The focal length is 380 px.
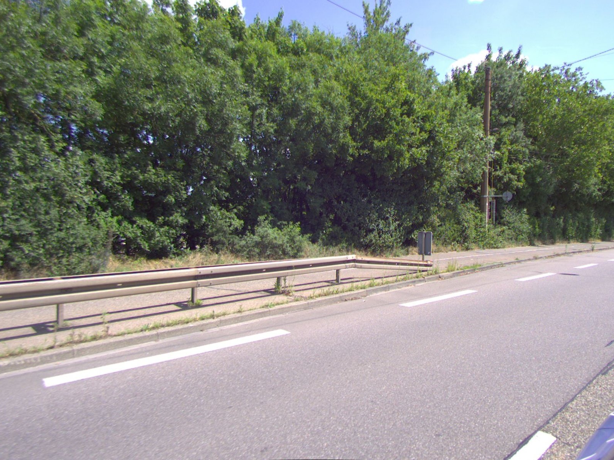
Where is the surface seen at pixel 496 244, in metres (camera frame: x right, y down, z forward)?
(12.45, 0.92, 24.68)

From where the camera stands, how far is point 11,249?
7.80 metres

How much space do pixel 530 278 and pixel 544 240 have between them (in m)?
23.8

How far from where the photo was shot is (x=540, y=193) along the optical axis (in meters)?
30.8

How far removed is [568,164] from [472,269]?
87.8 ft

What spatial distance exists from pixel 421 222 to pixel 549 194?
16.9m

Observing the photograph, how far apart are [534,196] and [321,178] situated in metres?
24.1

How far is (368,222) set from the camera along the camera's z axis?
15.9 m

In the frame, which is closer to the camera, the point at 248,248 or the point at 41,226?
the point at 41,226

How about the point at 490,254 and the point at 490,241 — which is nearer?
the point at 490,254

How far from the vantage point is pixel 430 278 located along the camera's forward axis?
11.2 metres

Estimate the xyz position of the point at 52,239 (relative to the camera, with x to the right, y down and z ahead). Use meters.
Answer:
(-5.32, 0.19, 8.11)

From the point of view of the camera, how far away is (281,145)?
13503mm

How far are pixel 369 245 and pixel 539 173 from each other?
1996 centimetres

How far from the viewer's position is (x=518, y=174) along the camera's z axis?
26354 mm

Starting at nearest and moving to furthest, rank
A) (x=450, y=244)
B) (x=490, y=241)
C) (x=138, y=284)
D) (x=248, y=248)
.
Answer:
(x=138, y=284)
(x=248, y=248)
(x=450, y=244)
(x=490, y=241)

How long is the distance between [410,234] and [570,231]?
25.8 m

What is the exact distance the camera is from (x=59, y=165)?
815cm

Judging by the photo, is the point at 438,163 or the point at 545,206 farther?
the point at 545,206

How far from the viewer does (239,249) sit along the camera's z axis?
12489mm

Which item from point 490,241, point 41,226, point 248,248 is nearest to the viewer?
point 41,226

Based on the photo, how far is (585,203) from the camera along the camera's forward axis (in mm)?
40365

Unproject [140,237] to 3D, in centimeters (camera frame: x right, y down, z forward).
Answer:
(-429, 18, 995)
